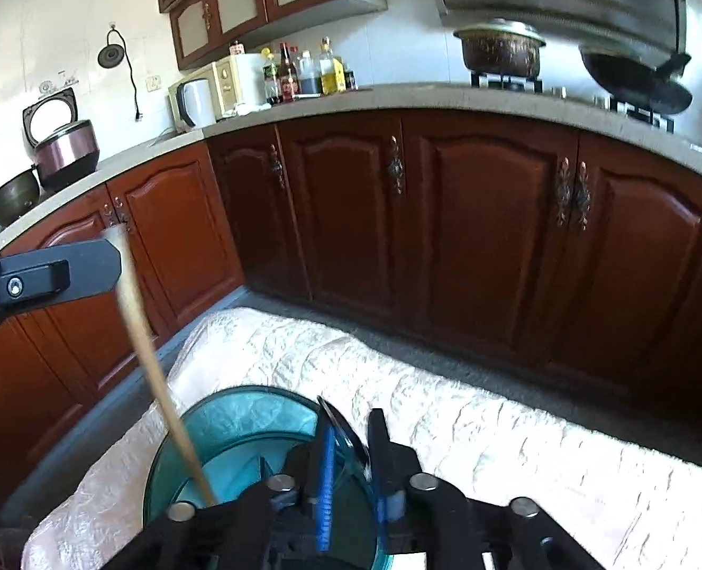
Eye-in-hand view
Question: I need to know which is nearer the camera, the pale embroidered cloth at (473, 411) or the teal cup at (236, 426).
Answer: teal cup

Question: I need to know which is nearer the camera, the spot at pixel (447, 182) or the spot at pixel (168, 124).
Answer: spot at pixel (447, 182)

Question: I need to know which is nearer the camera, the spot at pixel (282, 189) or the spot at pixel (413, 413).
Answer: spot at pixel (413, 413)

Question: I need to know which is nearer the camera, the spot at pixel (311, 316) or the spot at pixel (397, 396).
Answer: spot at pixel (397, 396)

Question: How far into the scene is the spot at pixel (539, 196), counting from the camera, in metres?
Answer: 0.606

